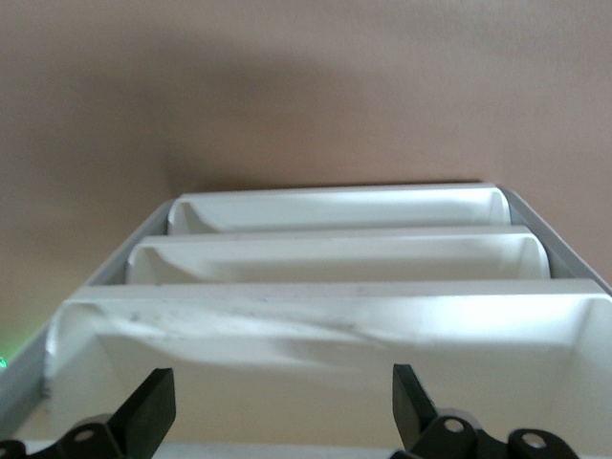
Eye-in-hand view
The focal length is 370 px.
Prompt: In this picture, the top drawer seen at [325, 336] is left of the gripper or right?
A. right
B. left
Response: A

